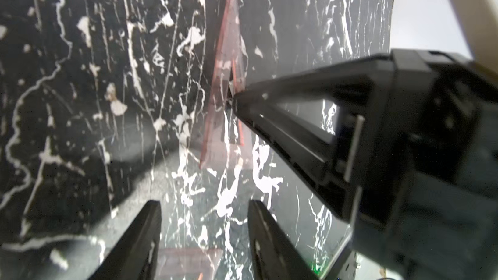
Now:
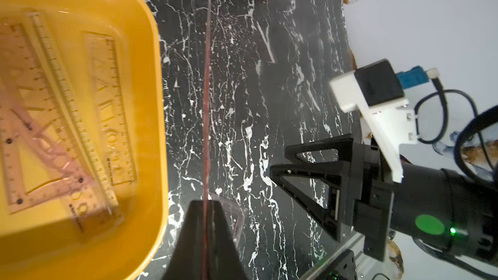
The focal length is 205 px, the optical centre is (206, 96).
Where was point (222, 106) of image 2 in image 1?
[169, 19]
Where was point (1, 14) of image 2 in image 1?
out of view
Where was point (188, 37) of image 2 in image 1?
out of view
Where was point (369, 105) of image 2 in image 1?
moved
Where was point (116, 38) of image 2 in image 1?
out of view
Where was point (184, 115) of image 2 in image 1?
out of view
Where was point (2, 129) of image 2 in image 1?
out of view
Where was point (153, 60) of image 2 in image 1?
out of view
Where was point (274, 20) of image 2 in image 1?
out of view
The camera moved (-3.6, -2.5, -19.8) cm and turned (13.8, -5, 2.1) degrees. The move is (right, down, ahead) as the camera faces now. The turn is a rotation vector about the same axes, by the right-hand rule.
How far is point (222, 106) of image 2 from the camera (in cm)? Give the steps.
In image 1: (169, 19)
Lens distortion: small, but non-square pixels can throw off triangulation
Estimated depth ≈ 31.3 cm
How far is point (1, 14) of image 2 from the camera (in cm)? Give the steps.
In image 1: out of view, so can't triangulate
Estimated depth ≈ 18.5 cm
